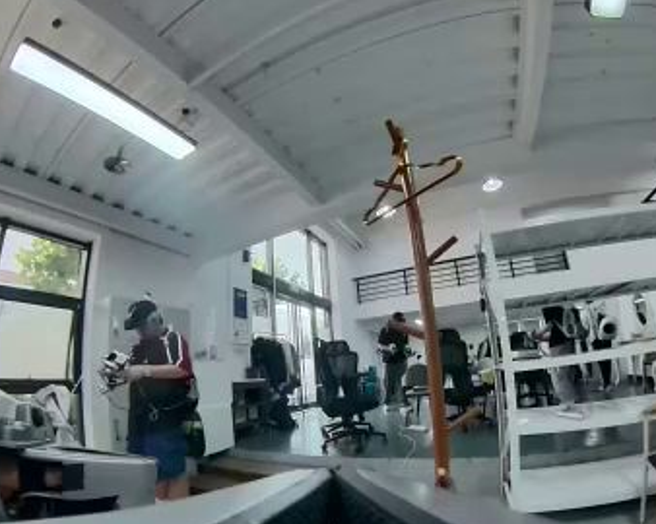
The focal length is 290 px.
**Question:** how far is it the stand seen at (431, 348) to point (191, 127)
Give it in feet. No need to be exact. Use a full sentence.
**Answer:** A straight line from the stand seen at (431, 348) to point (191, 127) would be 8 feet long.

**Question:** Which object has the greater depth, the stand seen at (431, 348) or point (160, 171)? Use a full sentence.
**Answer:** Seen from the camera, of the stand seen at (431, 348) and point (160, 171) the further one is point (160, 171).

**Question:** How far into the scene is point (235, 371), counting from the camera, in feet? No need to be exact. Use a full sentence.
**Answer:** The range from the camera to point (235, 371) is 13 feet.

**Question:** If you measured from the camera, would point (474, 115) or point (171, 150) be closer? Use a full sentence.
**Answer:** In this photo, of point (474, 115) and point (171, 150), the one closer to the camera is point (171, 150).

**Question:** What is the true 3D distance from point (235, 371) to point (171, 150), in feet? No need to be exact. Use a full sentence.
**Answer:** The distance of point (235, 371) from point (171, 150) is about 10 feet.

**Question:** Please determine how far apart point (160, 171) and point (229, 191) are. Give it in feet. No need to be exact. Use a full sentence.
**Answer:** The 3D distance between point (160, 171) and point (229, 191) comes to 2 feet.

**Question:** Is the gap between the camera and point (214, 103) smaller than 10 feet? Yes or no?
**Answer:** Yes.

